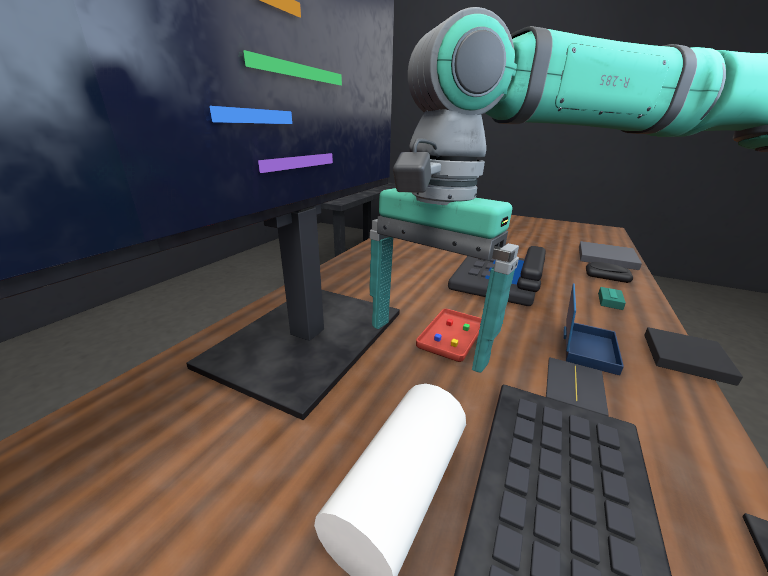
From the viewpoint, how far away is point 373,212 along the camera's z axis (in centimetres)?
396.6

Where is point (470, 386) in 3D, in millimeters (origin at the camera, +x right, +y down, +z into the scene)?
(149, 170, 579)

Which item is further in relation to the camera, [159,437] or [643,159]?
[643,159]

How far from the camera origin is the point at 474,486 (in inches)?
16.45

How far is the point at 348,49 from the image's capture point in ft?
1.869

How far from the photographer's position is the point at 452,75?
10.24 inches

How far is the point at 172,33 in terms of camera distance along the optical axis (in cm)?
32.3

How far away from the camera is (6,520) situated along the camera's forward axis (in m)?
0.372

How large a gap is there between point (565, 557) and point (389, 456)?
0.651 ft

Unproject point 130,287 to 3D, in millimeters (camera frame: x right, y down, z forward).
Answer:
(-1849, -4, 2449)

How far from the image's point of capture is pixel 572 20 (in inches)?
101.34

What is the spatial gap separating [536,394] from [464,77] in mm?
473

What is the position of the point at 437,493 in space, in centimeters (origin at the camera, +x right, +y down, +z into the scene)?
(6.5, 25.0, 40.9)

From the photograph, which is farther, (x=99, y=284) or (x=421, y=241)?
(x=99, y=284)

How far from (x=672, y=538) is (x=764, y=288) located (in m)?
3.577

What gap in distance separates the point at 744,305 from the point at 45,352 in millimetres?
4561

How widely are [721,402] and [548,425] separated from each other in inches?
13.14

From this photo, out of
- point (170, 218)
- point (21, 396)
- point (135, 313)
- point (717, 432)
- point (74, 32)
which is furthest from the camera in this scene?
point (135, 313)

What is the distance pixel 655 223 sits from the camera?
282.7cm

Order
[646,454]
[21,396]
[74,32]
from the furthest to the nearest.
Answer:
[21,396], [646,454], [74,32]

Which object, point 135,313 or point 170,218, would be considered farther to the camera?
point 135,313

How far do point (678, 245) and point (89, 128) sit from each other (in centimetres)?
372.1

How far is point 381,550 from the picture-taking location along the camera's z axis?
285mm
